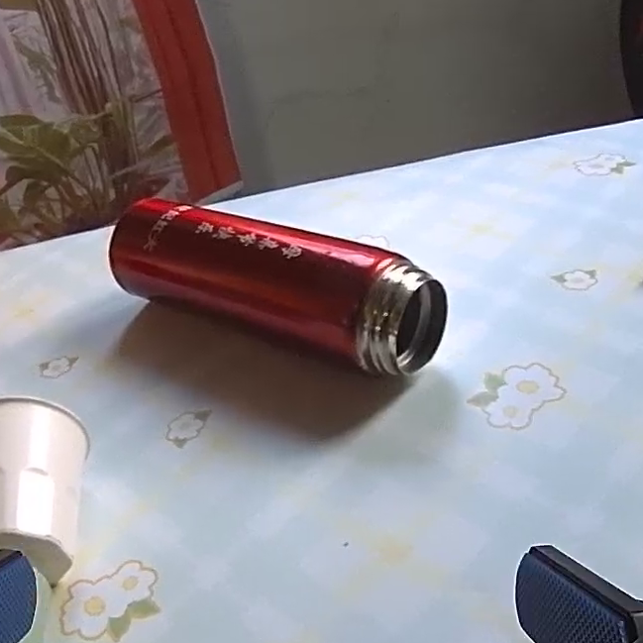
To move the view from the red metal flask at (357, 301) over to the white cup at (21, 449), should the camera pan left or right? left
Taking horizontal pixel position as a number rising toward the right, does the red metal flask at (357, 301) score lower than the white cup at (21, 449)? no
